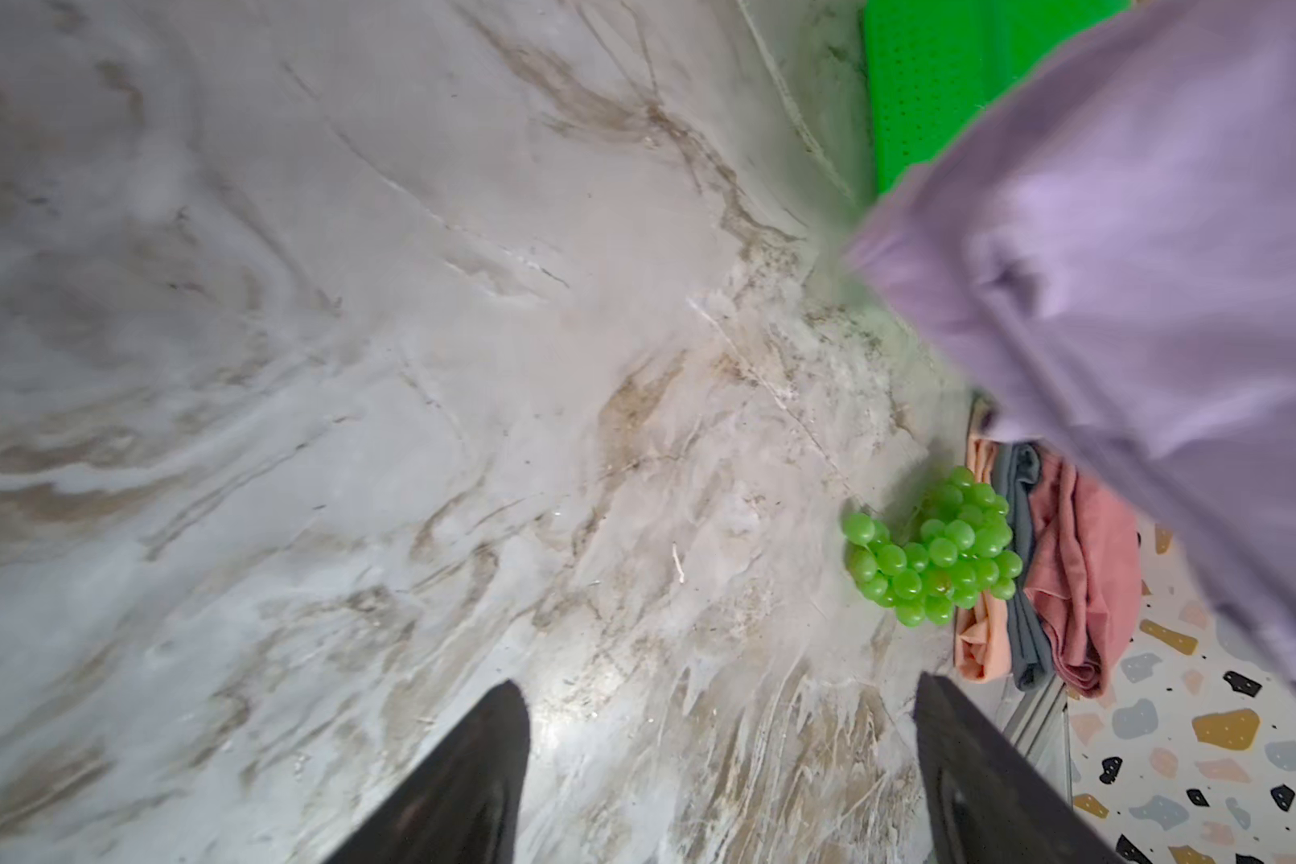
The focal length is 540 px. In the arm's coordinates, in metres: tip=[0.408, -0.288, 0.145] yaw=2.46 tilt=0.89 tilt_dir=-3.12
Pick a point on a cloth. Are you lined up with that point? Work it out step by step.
Cloth: at (1199, 252)
Spot straight below the gripper: (460, 581)
Offset right in the image ~ 0.119 m
Offset up in the image ~ 0.090 m
Image right, in the arm's axes = (cos(yaw), sin(yaw)) = (cos(2.46), sin(2.46)) = (-0.777, 0.630)
Image up, in the arm's axes = (-sin(yaw), cos(yaw)) = (-0.630, -0.777)
Move = offset right * image right + offset up * image up = 0.119 * (-0.777, 0.630) + 0.090 * (-0.630, -0.777) = (-0.149, 0.005) m
Goal = tip + move = (0.408, -0.288) + (-0.149, 0.005) = (0.259, -0.283) m
Length of the move = sqrt((-0.149)**2 + 0.005**2) = 0.149 m
Lined up (within 0.02 m)? 0.149 >= 0.02, so no
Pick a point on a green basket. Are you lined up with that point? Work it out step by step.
Green basket: at (936, 27)
Spot straight below the gripper: (460, 581)
Offset right in the image ~ 0.222 m
Offset up in the image ~ 0.260 m
Image right, in the arm's axes = (cos(yaw), sin(yaw)) = (cos(2.46), sin(2.46)) = (-0.777, 0.630)
Image up, in the arm's axes = (-sin(yaw), cos(yaw)) = (-0.630, -0.777)
Move = offset right * image right + offset up * image up = 0.222 * (-0.777, 0.630) + 0.260 * (-0.630, -0.777) = (-0.336, -0.062) m
Goal = tip + move = (0.408, -0.288) + (-0.336, -0.062) = (0.072, -0.350) m
Length of the move = sqrt((-0.336)**2 + (-0.062)**2) = 0.342 m
Lined up (within 0.02 m)? 0.342 >= 0.02, so no
